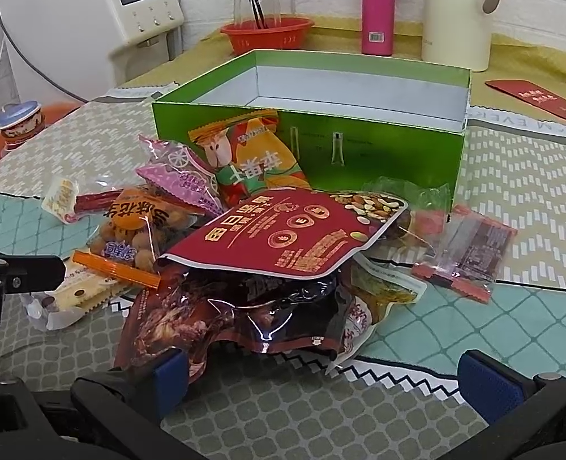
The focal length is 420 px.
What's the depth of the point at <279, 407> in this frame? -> I'd estimate 19.8 centimetres.
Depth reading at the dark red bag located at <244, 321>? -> Estimated at 19.4 centimetres.
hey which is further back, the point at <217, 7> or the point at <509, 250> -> That would be the point at <217, 7>.
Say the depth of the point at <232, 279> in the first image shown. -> Roughly 23.2 centimetres.
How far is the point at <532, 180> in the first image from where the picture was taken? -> The depth is 35.3 centimetres.
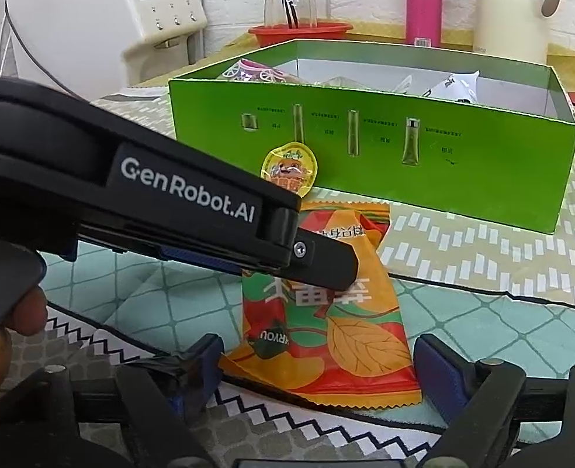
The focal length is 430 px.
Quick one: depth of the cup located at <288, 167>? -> Roughly 27.6 centimetres.
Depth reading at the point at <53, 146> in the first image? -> 51.0 centimetres, roughly.
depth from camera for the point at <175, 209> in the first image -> 29.4 centimetres from the camera.
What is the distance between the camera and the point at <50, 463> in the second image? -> The point at <50, 463> in the second image sits about 5.3 centimetres away.
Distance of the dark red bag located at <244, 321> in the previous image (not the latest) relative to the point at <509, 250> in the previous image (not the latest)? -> Approximately 20.2 centimetres.
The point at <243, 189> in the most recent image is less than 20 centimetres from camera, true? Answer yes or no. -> Yes
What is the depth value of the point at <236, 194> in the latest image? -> Estimated at 8.8 centimetres.
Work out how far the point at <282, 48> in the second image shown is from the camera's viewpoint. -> I'd estimate 43.7 centimetres.
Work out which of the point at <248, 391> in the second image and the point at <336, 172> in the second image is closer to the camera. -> The nearer one is the point at <248, 391> in the second image.
